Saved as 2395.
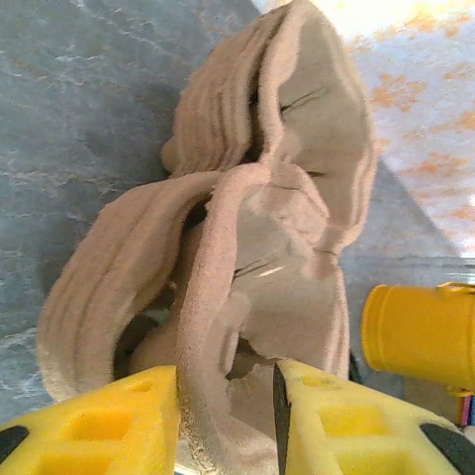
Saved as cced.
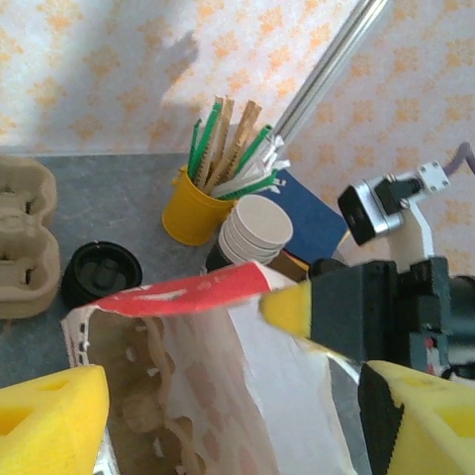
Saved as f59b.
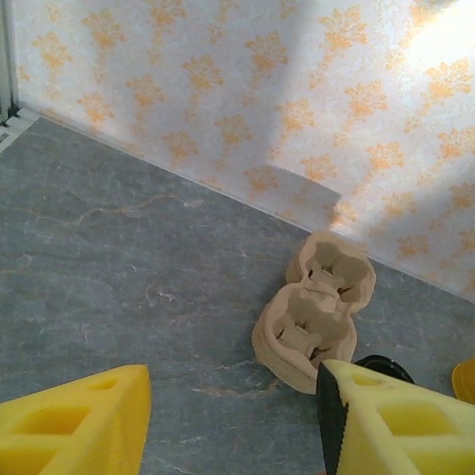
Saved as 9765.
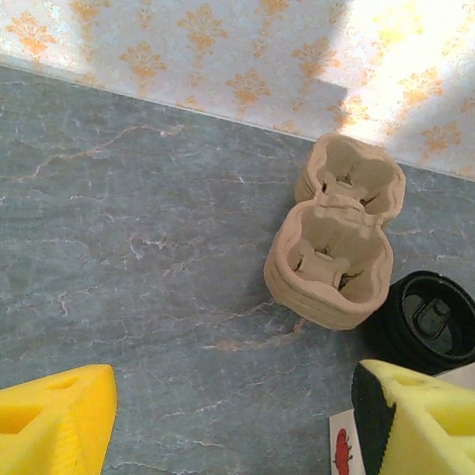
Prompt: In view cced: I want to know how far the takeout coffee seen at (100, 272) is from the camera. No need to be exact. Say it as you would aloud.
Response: Nineteen inches.

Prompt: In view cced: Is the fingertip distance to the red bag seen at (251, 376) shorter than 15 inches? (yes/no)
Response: Yes.

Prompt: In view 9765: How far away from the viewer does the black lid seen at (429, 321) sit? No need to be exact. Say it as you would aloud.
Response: Fourteen inches.

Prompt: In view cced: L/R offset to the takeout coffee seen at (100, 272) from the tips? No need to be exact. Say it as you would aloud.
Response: Left by seven inches.

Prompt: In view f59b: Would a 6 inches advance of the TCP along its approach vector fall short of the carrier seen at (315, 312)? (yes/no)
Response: Yes.

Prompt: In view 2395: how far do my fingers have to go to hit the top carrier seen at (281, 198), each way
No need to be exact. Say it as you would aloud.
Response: Right by one inch, up by one inch and forward by three inches.

